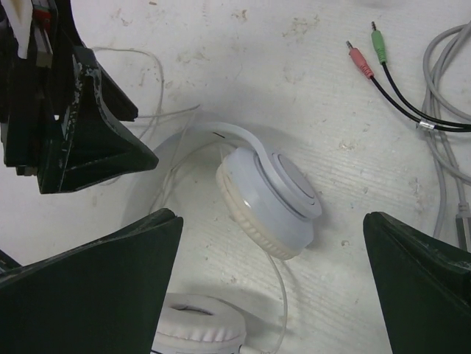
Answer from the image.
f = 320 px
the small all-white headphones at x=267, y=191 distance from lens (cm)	21.6
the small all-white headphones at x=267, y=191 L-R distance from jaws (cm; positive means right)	-0.4
